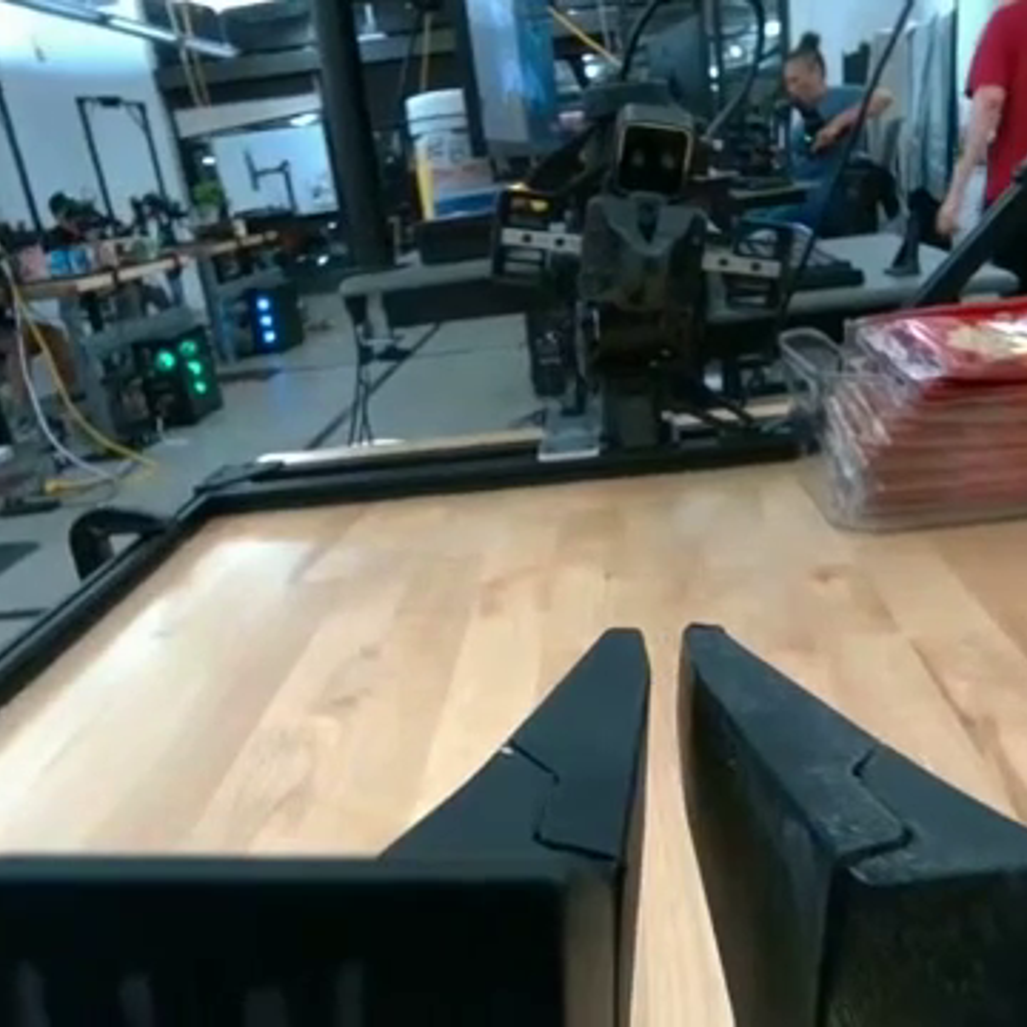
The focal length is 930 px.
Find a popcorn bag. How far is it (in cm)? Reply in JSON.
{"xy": [1011, 409], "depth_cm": 55.3}
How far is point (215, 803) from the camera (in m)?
0.402
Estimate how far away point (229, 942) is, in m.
0.034
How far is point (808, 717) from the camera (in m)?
0.082
